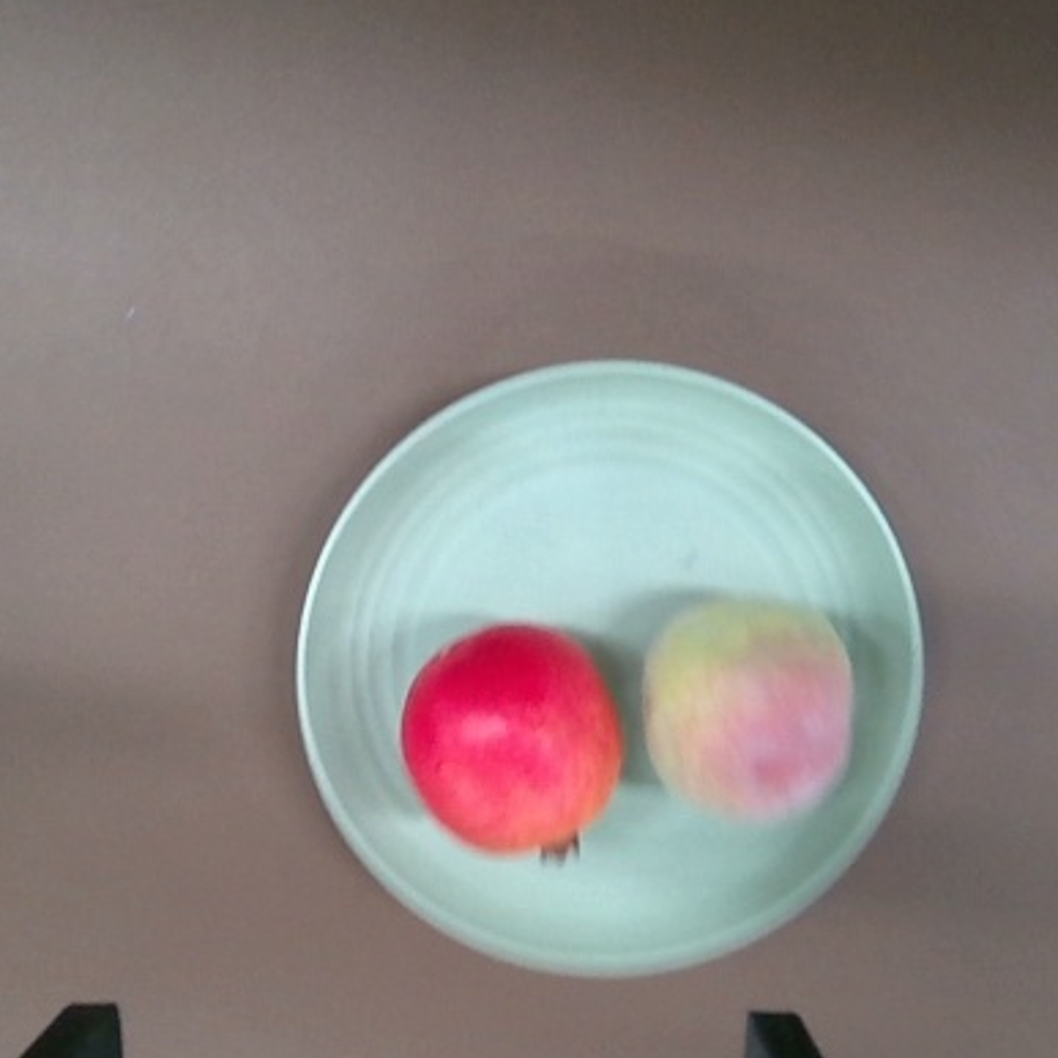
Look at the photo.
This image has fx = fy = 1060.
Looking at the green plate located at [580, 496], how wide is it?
Approx. 22.6 cm.

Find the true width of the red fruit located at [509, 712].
Approx. 7.3 cm.

